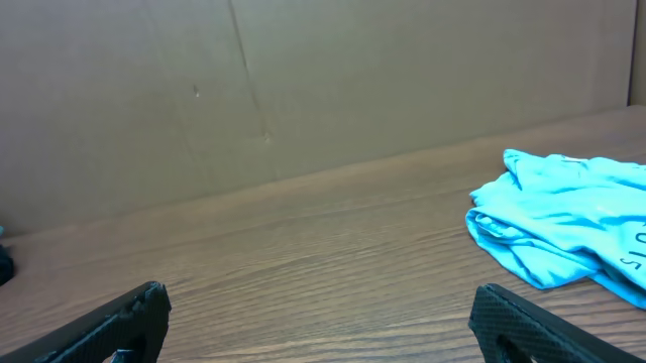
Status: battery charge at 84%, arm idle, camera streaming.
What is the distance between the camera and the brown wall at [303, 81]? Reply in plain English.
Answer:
It's roughly 0.573 m from the lens.
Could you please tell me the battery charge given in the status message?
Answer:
84%
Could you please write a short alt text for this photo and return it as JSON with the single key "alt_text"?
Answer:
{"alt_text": "A crumpled light blue cloth on a brown wood-grain surface in front of a plain wall, with dark gripper fingers at the bottom edge"}
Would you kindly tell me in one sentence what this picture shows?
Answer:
A bunched-up light blue piece of fabric with dark lettering lies on the right of a wood-grain surface, with a plain greyish-brown wall behind it and two dark gripper fingers in the foreground.
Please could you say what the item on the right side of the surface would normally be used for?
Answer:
It looks like a piece of clothing, which would normally be worn.
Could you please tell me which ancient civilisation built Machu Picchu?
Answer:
Machu Picchu was built by the Inca in the fifteenth century.
